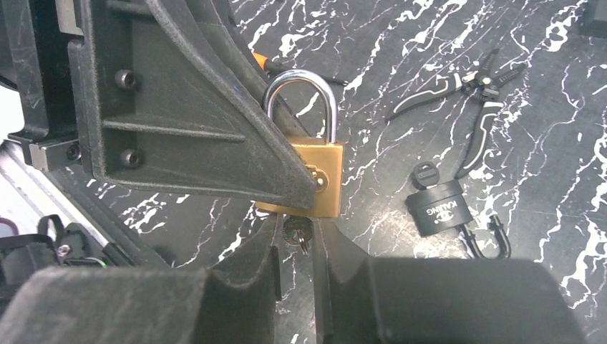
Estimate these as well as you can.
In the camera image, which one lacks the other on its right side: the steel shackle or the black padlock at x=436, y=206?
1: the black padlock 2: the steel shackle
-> 1
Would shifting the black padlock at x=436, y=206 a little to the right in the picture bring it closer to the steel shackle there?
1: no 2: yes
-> 1
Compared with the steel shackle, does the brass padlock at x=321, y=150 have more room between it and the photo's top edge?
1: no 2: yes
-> 2
